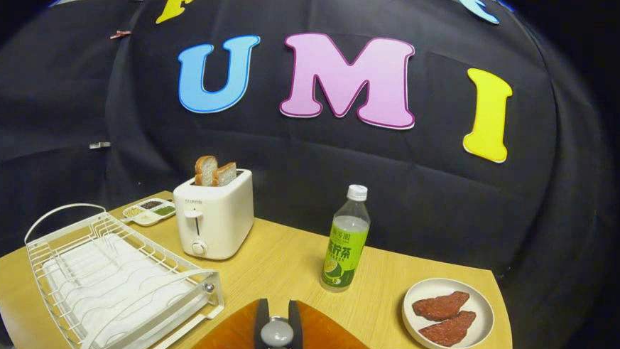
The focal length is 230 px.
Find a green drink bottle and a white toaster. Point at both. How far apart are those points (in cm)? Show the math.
Green drink bottle: at (345, 241), depth ~ 35.3 cm
White toaster: at (214, 216), depth ~ 42.0 cm
Gap in the image plane ~ 23.0 cm
Depth gap = 42.0 - 35.3 = 6.7 cm
Total distance = sqrt(gap in the image plane**2 + depth gap**2) = sqrt(23.0**2 + 6.7**2) = 24.0 cm
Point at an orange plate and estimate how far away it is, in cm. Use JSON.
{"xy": [332, 340], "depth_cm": 8.9}
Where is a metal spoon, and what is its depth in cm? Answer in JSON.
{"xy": [276, 333], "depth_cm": 9.5}
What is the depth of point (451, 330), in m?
0.253
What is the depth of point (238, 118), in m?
0.629
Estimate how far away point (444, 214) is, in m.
0.537
